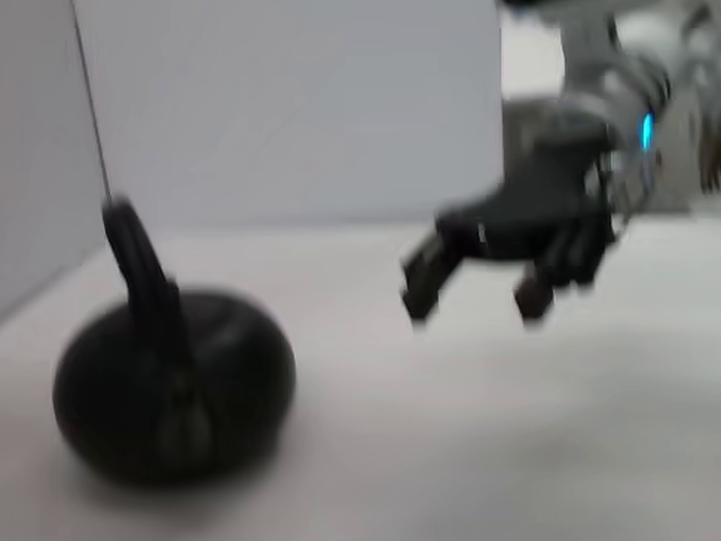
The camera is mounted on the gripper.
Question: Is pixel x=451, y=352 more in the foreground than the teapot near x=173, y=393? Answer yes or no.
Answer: No.

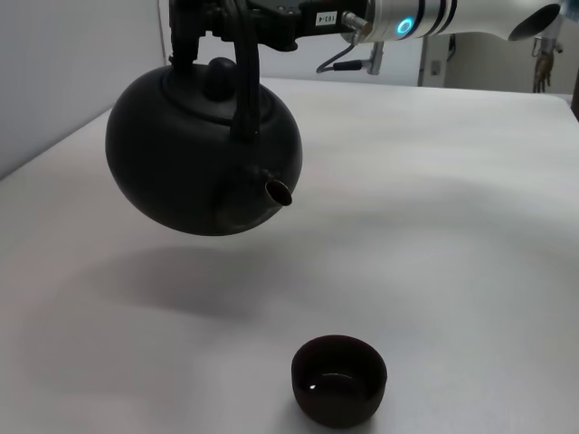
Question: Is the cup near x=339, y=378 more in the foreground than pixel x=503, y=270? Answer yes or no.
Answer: Yes.

